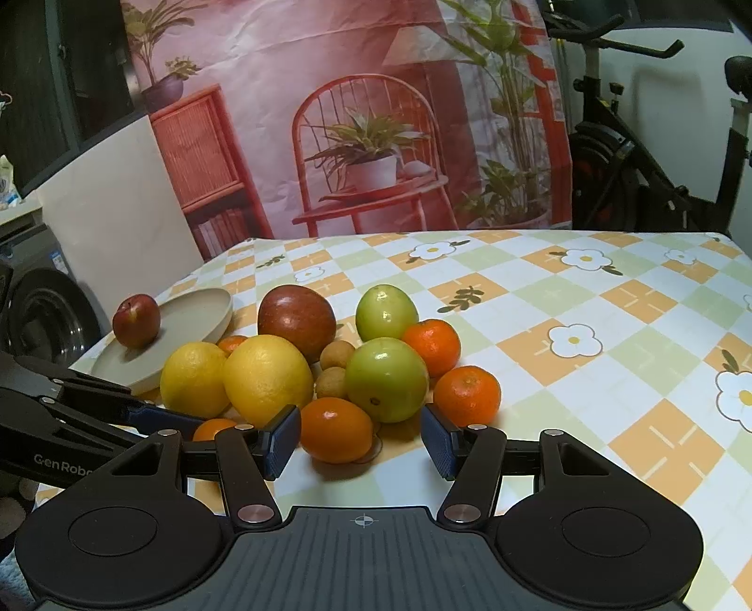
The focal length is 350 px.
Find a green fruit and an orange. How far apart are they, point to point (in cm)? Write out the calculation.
Green fruit: pixel (385, 374), depth ≈ 18.3 cm
Orange: pixel (335, 429), depth ≈ 17.4 cm
Difference in the image plane ≈ 3.8 cm
Depth difference = 18.3 - 17.4 = 0.9 cm
Total distance = sqrt(difference in the image plane^2 + depth difference^2) = sqrt(3.8^2 + 0.9^2) = 3.9 cm
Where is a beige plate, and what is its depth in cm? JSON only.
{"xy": [199, 315], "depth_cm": 40.6}
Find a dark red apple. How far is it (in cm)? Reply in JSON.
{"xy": [137, 319], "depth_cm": 36.0}
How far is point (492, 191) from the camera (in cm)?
99.7
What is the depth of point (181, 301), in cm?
42.9
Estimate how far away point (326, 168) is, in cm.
87.2
